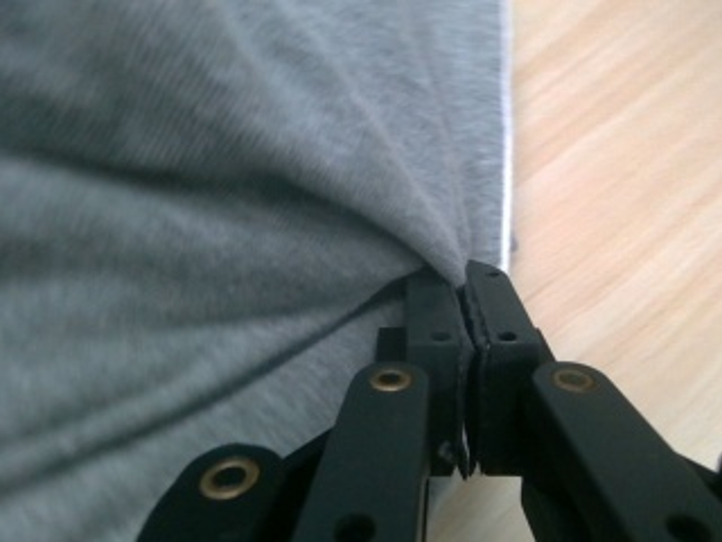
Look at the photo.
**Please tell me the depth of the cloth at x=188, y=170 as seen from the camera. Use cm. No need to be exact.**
Approximately 11 cm

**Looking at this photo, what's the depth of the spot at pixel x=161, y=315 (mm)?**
Approximately 97 mm

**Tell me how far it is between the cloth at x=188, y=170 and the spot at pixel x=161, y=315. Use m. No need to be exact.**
Approximately 0.03 m

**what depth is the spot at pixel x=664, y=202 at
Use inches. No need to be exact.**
Approximately 5 in

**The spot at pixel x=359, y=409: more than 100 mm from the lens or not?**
No

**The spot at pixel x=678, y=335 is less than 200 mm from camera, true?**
Yes

